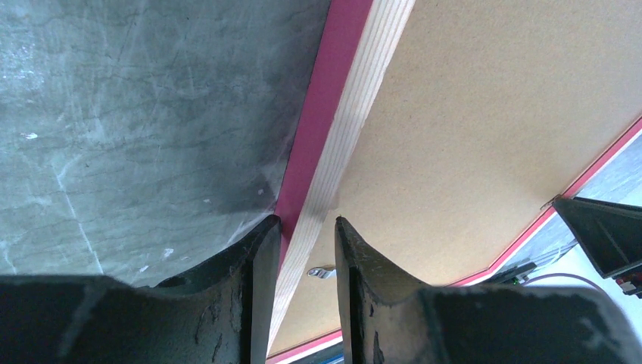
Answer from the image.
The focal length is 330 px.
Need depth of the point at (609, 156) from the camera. 30.4 centimetres.
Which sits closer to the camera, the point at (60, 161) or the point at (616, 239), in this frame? The point at (60, 161).
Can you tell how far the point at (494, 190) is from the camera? 24.5 centimetres.
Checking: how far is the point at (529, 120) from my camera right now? 19.7 centimetres.
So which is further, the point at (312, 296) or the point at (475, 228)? The point at (475, 228).
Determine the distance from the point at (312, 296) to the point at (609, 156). 30.7 centimetres.
